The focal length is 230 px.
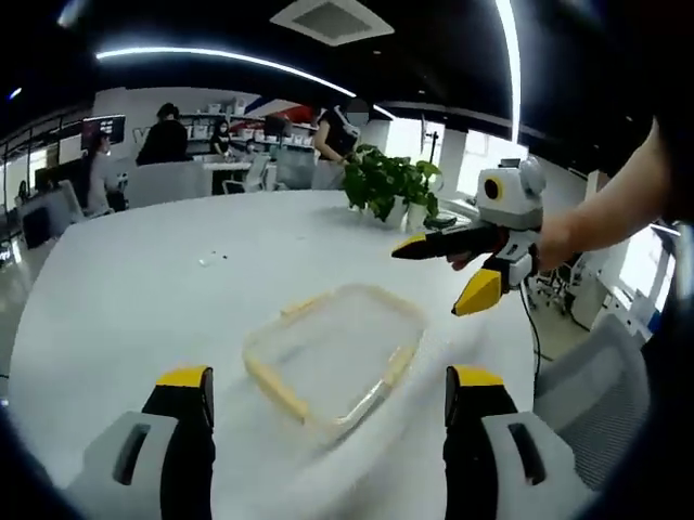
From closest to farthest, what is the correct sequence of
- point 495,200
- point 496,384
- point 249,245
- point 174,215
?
point 496,384 → point 495,200 → point 249,245 → point 174,215

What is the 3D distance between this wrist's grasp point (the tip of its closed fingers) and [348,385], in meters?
0.127

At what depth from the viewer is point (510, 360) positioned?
275 mm

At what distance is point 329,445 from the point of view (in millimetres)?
153

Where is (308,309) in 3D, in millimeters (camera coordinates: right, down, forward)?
(-33, 49, 234)

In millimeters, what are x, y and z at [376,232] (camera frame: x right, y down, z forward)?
(117, -97, 736)

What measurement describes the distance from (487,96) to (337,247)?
16.977ft

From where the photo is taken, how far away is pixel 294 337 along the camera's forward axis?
27.3 cm

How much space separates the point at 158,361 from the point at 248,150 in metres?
5.534

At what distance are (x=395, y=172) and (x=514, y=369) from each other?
66.3cm

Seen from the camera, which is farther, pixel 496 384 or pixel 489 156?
pixel 489 156

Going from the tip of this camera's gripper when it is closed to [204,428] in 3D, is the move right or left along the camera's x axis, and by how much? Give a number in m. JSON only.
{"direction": "left", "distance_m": 0.047}

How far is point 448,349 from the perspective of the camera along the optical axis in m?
0.291

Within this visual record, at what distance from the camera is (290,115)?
5156 mm

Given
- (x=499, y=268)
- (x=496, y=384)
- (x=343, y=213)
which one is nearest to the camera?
(x=496, y=384)

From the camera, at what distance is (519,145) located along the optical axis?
3857mm

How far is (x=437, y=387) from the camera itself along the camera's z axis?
22.7cm

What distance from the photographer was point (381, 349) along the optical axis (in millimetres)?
279

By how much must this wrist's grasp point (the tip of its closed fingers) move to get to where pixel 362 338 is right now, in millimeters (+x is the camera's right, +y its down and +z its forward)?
(32, 51, 168)

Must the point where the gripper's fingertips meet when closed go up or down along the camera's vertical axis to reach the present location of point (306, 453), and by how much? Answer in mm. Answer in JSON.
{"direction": "down", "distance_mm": 111}

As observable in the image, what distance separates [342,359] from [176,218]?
660 mm

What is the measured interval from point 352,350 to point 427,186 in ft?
2.185

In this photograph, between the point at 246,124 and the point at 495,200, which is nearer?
the point at 495,200

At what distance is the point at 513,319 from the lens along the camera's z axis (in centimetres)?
39.0

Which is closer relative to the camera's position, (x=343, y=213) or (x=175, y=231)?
(x=175, y=231)

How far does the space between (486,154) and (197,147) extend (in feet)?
22.661

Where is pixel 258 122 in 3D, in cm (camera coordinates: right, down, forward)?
(-206.4, -351.1, 476.5)
